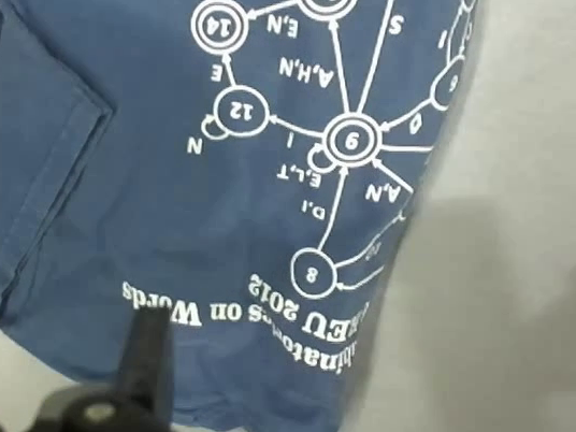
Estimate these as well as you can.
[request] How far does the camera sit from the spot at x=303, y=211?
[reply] 0.418 metres
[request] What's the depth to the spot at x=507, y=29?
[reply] 0.410 metres
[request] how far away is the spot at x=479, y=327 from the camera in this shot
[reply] 0.493 metres
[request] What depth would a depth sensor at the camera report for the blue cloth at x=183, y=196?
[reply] 0.428 metres
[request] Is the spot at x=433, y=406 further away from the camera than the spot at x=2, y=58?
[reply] Yes
